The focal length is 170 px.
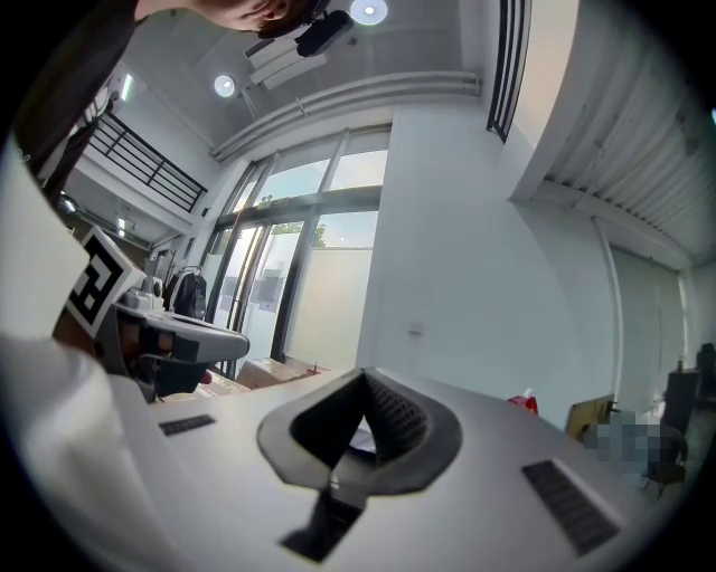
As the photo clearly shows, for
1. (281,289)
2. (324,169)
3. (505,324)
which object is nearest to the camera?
(505,324)

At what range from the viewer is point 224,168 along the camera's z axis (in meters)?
2.778

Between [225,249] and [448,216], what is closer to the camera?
[448,216]

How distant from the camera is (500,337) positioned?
890 millimetres

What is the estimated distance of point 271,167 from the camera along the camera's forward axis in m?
2.682

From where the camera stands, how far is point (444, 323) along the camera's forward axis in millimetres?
1023

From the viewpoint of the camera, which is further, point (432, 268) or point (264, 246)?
point (264, 246)

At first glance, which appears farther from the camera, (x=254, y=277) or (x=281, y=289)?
(x=254, y=277)

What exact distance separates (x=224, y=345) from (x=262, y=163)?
452.1 centimetres

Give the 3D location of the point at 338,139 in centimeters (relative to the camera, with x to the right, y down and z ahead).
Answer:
(-47.8, -263.0, 247.7)

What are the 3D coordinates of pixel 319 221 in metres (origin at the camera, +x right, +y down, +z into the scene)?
(-0.566, -0.776, 1.993)

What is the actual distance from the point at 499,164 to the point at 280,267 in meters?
2.656

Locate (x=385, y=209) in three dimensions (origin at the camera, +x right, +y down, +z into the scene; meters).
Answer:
(0.178, -0.640, 1.371)

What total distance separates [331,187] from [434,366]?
91.36 inches

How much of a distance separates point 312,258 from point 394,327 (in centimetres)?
122.3

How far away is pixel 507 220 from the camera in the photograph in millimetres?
1078

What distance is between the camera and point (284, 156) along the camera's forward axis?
108.71 inches

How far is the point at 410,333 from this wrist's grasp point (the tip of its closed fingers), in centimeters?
104.2

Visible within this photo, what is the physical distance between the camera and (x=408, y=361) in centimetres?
101.0

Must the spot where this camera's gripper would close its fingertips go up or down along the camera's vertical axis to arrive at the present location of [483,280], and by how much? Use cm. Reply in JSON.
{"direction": "up", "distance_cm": 7.1}

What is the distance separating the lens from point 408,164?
1.468 metres

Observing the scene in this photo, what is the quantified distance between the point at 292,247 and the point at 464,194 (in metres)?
1.917

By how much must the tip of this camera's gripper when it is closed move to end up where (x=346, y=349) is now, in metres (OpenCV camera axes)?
(-0.156, 0.529, 1.321)

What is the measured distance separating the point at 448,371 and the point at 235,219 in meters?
3.615

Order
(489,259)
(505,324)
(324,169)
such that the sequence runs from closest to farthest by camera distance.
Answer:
(505,324)
(489,259)
(324,169)

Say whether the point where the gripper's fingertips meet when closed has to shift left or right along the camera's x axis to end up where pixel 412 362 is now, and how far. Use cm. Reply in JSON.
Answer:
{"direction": "right", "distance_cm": 31.3}

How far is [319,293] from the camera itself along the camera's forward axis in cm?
167.0
